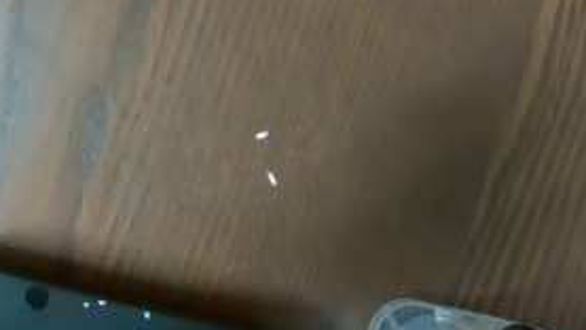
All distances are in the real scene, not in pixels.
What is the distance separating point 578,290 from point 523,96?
0.358ft

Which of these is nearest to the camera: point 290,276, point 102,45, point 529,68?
point 102,45

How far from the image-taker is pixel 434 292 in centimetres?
36.7

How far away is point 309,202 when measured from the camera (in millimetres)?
341

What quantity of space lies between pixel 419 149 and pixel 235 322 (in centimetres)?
12.5

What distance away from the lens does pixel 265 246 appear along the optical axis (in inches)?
13.23

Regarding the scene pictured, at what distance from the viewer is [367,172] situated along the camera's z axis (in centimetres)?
34.8

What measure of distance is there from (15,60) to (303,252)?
16.4 cm

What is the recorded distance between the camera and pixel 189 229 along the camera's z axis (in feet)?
1.06

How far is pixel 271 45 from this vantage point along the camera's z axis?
32.6 cm

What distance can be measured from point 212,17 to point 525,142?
0.17m

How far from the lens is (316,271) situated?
0.34 meters

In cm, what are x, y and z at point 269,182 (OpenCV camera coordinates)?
(-1.2, 0.8, 33.3)

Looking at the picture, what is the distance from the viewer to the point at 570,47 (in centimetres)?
37.7

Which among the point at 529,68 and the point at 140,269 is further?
the point at 529,68

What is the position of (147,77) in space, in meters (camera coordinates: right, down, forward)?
(-0.068, -0.040, 0.309)

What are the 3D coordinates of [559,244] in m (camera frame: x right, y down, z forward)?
(0.137, 0.041, 0.387)

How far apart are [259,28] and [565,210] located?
0.19 metres

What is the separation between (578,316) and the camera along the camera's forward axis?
0.40 meters

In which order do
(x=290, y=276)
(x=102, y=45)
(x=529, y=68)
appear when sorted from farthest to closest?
(x=529, y=68), (x=290, y=276), (x=102, y=45)

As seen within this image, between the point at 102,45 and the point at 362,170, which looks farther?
the point at 362,170

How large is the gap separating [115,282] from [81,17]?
0.12 metres

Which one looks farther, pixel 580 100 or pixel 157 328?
pixel 580 100
